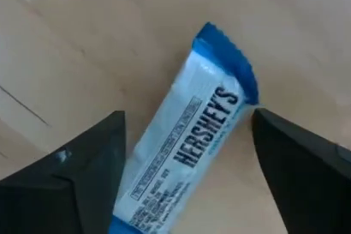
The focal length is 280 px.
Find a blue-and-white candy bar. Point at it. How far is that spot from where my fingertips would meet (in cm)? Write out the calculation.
Where the fingertips would meet: at (198, 126), depth ~ 10.9 cm
Blue-and-white candy bar: at (185, 145), depth ~ 10.1 cm
Ahead = object depth - fingertip depth = 10.1 - 10.9 = -0.8 cm
Right of the fingertips ~ -0.5 cm
Down from the fingertips ~ 0.5 cm
Distance = sqrt(ahead**2 + right**2 + down**2) = sqrt((-0.8)**2 + (-0.5)**2 + 0.5**2) = 1.1 cm
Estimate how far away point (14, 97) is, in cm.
11.7
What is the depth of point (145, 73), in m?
0.11
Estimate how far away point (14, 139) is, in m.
0.12
